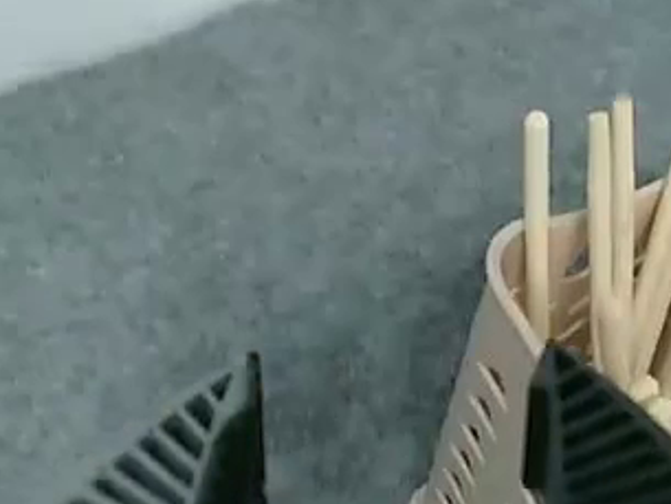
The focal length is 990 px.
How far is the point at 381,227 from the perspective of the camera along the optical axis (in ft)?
1.41

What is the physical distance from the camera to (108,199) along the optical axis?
1.437 ft

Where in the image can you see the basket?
[485, 498]

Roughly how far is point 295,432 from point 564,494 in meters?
0.27

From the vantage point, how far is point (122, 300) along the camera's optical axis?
403 mm

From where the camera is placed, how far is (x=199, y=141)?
0.46m

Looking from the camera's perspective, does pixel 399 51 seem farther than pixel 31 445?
Yes

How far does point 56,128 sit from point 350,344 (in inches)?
7.10

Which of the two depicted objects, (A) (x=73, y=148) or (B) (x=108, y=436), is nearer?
(B) (x=108, y=436)

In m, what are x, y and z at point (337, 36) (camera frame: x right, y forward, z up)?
(0.001, 0.513, 0.112)

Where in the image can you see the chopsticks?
(667,229)

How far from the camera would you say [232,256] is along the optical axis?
0.42m

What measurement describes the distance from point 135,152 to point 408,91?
0.448 feet

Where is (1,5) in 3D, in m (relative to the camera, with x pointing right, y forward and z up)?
(-0.149, 0.444, 0.110)

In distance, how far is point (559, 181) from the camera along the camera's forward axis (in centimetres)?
45.5

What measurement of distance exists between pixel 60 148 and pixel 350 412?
189 mm

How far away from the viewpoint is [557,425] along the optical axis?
0.11 meters

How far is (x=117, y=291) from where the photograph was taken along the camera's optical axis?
40.6 centimetres
